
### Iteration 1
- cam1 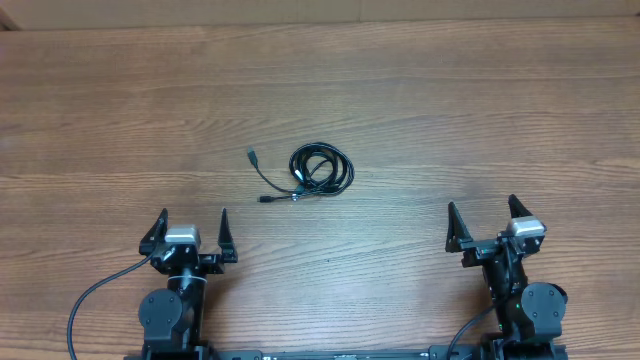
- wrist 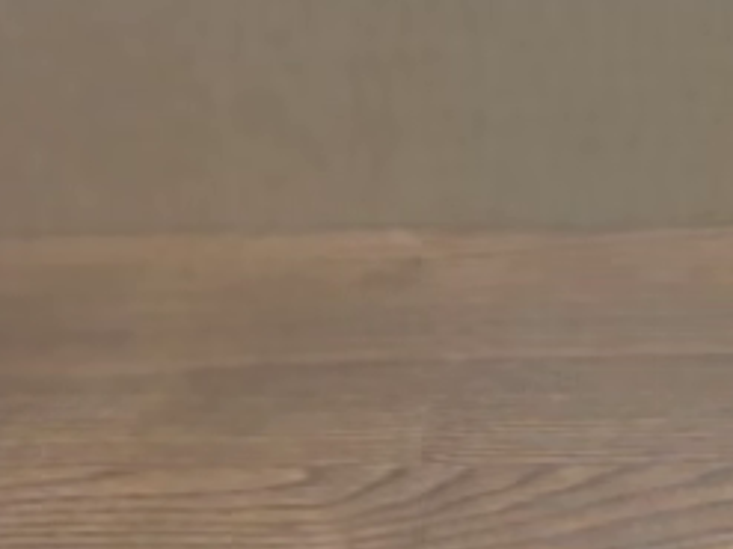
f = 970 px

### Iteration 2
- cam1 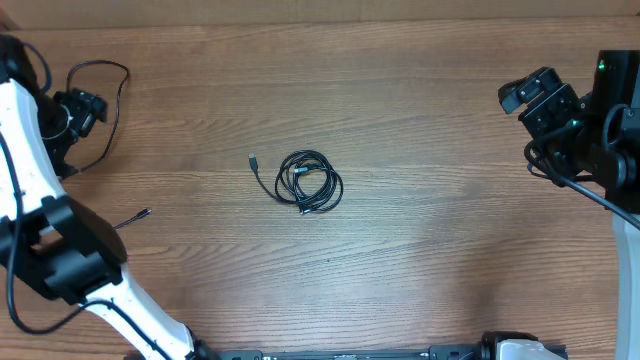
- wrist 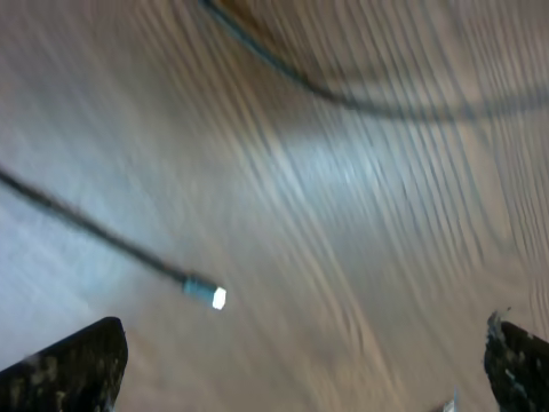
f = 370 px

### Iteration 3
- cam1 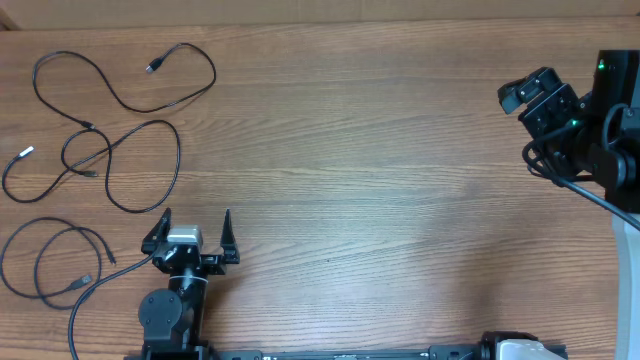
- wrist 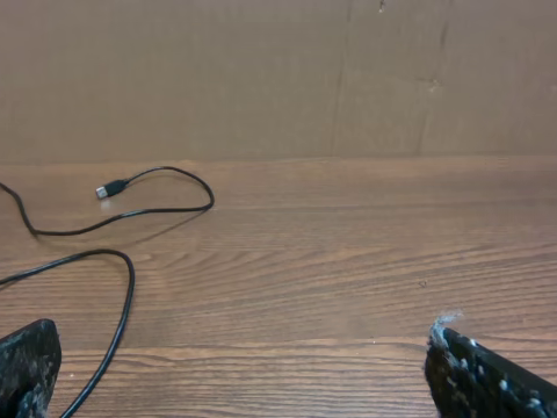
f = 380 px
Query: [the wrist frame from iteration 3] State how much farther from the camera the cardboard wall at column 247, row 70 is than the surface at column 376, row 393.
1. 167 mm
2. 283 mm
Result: 2
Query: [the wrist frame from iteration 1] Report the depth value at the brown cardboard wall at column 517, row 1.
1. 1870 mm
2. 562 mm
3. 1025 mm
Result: 2
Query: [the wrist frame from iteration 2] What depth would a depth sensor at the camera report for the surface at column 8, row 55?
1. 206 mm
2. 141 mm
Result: 1
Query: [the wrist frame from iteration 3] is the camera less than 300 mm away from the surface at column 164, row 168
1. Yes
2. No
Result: 2
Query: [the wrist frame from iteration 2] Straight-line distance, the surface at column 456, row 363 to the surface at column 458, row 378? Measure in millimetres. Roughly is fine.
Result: 18 mm.
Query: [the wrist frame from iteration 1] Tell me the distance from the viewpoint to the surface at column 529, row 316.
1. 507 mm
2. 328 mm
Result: 1
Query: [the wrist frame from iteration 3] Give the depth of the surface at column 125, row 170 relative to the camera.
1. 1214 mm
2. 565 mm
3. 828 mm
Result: 2
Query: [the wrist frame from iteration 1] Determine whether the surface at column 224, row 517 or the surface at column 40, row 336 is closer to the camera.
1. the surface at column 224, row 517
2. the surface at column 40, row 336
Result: 1
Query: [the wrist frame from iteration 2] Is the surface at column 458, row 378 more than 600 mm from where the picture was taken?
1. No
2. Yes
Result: 1
